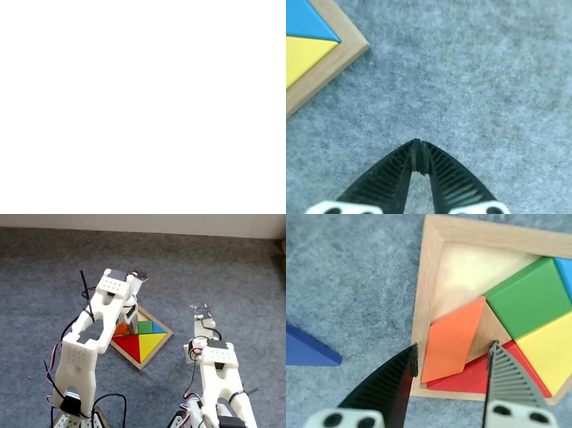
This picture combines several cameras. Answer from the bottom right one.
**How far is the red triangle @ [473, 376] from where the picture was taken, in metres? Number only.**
0.138

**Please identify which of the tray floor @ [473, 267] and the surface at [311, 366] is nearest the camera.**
tray floor @ [473, 267]

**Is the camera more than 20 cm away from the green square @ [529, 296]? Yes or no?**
No.

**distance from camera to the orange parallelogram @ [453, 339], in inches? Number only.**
4.7

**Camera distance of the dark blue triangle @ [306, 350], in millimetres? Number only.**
122

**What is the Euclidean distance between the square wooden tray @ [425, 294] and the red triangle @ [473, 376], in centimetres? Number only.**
7.0

